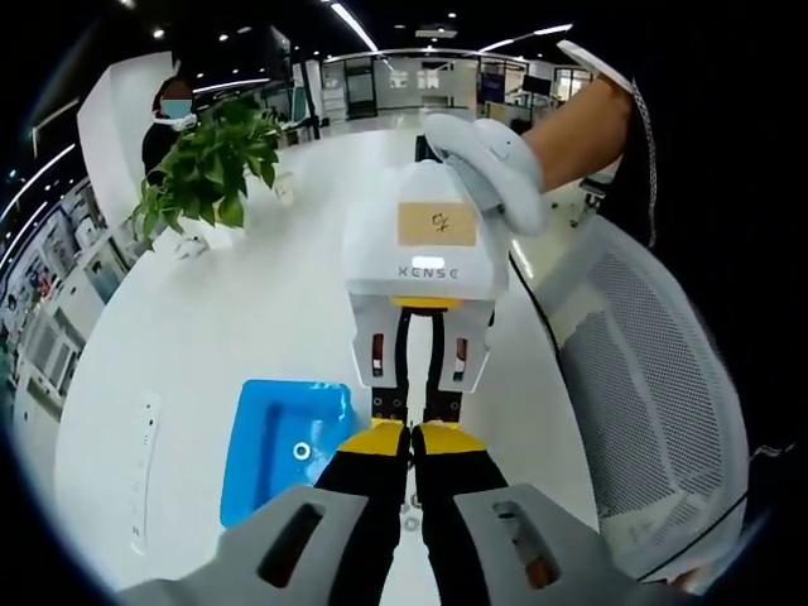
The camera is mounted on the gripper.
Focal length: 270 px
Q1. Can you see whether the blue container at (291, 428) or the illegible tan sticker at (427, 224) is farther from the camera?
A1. the blue container

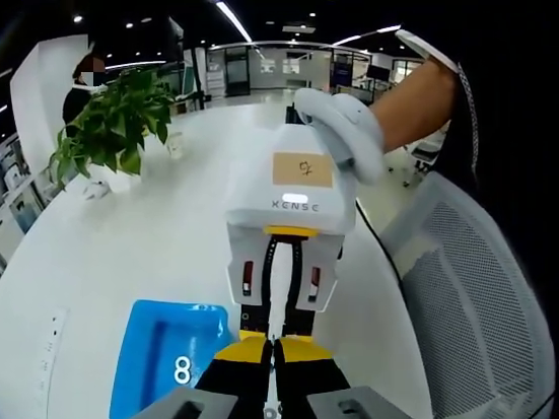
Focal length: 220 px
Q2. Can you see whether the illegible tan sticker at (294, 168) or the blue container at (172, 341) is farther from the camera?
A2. the blue container

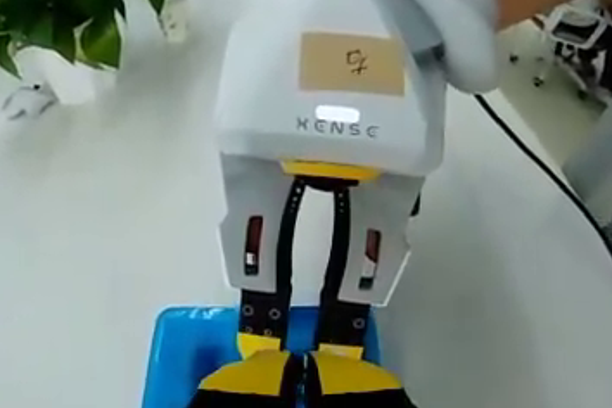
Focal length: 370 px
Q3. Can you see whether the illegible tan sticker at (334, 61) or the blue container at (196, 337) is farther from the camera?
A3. the blue container

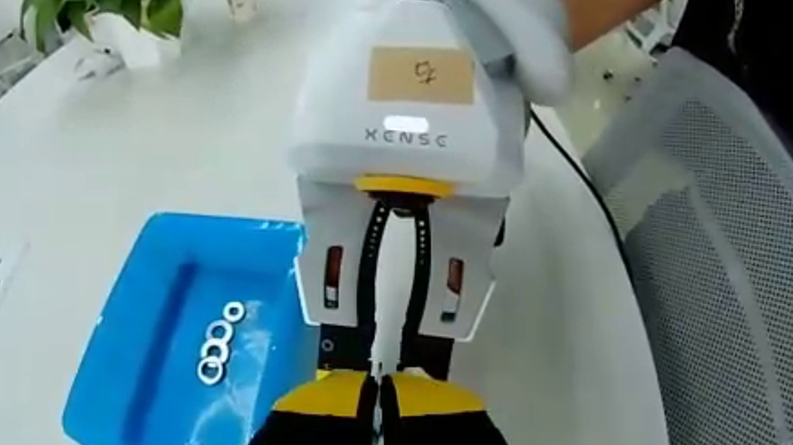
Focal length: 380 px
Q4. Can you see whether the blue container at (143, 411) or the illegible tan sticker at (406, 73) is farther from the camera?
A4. the blue container

